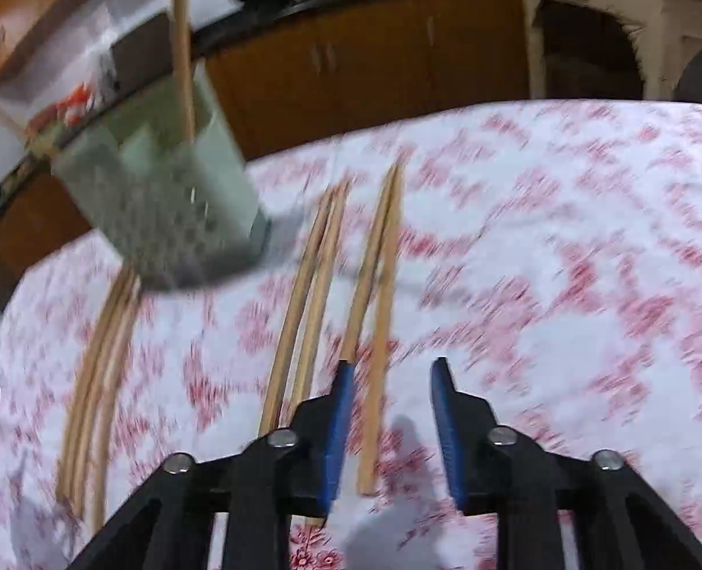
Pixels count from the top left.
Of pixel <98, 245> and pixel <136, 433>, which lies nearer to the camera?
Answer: Closer: pixel <136, 433>
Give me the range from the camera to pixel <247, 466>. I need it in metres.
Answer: Somewhere near 0.070 meters.
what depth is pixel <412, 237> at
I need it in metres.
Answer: It's roughly 0.233 meters from the lens.
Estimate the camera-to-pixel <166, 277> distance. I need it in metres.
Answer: 0.262 meters.
